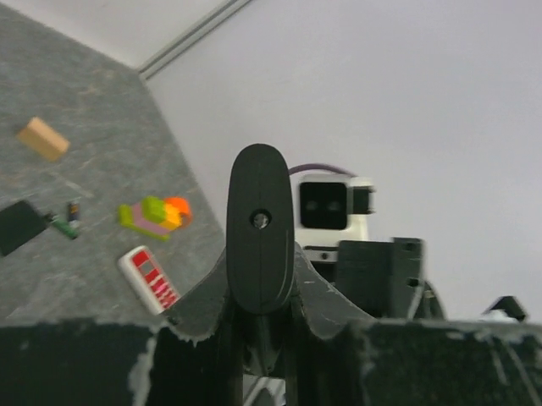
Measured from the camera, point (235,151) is 0.85 metres away.
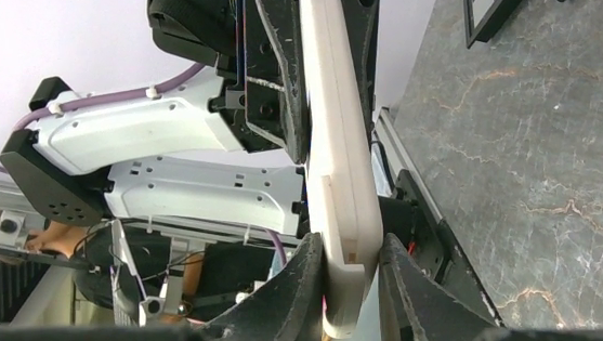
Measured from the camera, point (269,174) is 0.51 metres away.
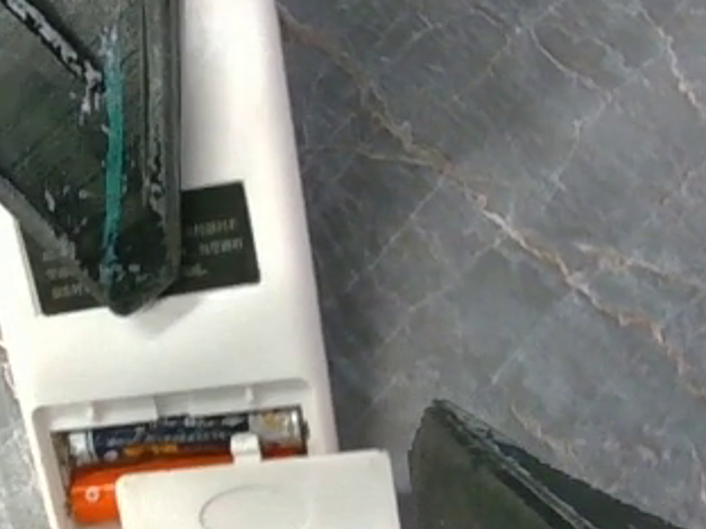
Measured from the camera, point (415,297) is 0.20 metres away.
